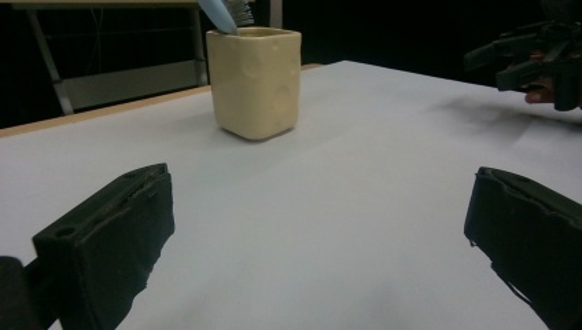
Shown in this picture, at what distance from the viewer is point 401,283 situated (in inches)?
7.07

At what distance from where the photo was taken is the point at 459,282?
0.181 m

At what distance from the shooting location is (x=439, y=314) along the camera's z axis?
6.40 inches

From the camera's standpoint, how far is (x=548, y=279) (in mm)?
67

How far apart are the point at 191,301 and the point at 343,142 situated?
0.239 metres

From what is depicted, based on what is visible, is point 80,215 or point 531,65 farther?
point 531,65

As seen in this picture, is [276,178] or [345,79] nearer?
[276,178]

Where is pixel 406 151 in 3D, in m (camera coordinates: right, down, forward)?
(0.128, -0.015, 0.329)

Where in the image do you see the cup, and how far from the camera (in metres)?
(254, 81), 0.304 metres

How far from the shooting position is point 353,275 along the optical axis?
184mm

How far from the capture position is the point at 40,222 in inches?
8.69

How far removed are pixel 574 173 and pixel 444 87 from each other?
0.310 m

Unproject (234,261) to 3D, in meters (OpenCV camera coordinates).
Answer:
(-0.037, 0.062, 0.192)

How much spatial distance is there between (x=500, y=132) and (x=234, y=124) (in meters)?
0.337

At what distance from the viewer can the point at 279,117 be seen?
1.119ft

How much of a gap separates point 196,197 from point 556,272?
9.11 inches

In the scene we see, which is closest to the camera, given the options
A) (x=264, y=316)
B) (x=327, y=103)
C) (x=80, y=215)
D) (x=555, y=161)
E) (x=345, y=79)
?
(x=80, y=215)

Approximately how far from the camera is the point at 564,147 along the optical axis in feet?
1.130
